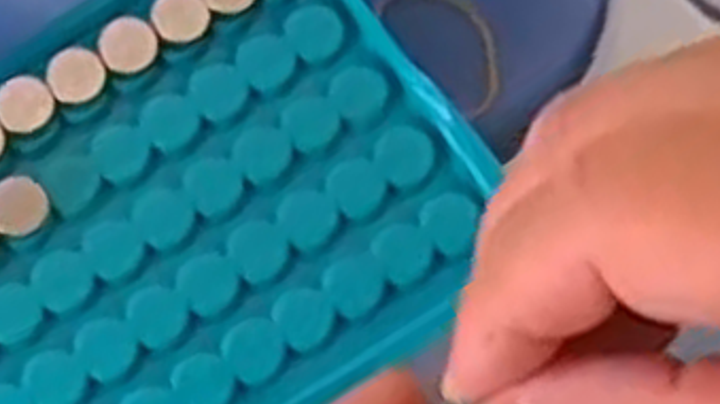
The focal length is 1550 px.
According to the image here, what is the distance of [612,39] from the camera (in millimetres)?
339

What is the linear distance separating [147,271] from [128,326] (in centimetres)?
1.1

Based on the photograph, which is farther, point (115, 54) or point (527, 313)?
point (115, 54)

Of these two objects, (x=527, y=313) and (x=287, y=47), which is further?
(x=287, y=47)

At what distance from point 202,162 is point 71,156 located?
0.086 feet

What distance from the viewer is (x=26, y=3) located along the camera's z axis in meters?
0.327

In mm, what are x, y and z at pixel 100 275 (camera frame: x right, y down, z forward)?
(-50, 14, 297)

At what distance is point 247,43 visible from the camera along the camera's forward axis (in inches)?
12.27

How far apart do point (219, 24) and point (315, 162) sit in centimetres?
3.4

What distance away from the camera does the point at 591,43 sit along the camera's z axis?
336mm

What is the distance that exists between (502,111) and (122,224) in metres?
0.086

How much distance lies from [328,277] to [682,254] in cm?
11.9

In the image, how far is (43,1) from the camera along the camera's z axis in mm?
327

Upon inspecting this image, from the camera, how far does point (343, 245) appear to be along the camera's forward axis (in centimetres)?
30.3

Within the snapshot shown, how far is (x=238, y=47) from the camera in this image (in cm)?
31.1

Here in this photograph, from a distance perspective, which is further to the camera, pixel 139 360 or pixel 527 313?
pixel 139 360

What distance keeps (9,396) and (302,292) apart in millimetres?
59

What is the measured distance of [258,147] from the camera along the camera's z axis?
0.307m

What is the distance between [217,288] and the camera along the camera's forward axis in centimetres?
29.8

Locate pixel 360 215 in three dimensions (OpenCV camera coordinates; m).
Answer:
(0.000, 0.003, 0.305)

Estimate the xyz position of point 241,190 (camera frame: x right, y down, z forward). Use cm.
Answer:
(-2.3, -0.2, 30.4)
